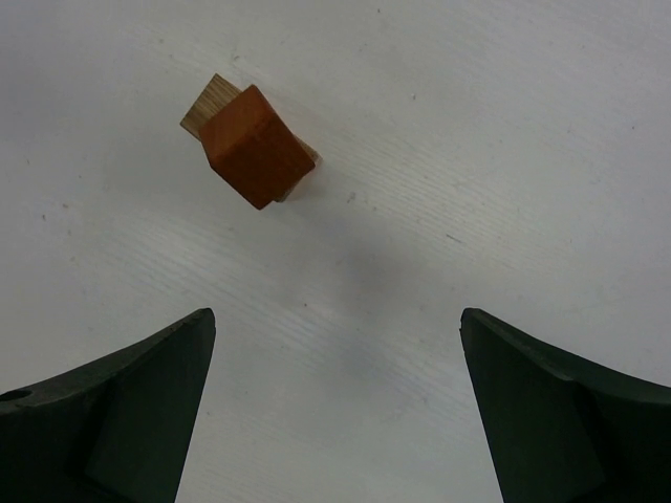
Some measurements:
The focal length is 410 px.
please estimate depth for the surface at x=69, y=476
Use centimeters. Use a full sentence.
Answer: The surface at x=69, y=476 appears at a camera distance of 6.8 cm.
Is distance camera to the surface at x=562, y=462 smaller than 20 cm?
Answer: yes
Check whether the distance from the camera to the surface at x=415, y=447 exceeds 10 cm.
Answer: yes
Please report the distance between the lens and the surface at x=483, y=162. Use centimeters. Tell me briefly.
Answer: The surface at x=483, y=162 sits 22.6 cm from the camera.
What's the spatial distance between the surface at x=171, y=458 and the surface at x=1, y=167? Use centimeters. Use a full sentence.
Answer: The real-world distance between the surface at x=171, y=458 and the surface at x=1, y=167 is approximately 22.9 cm.
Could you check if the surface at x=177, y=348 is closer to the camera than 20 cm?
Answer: yes
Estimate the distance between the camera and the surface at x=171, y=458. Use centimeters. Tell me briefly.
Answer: The depth of the surface at x=171, y=458 is 10.9 cm.
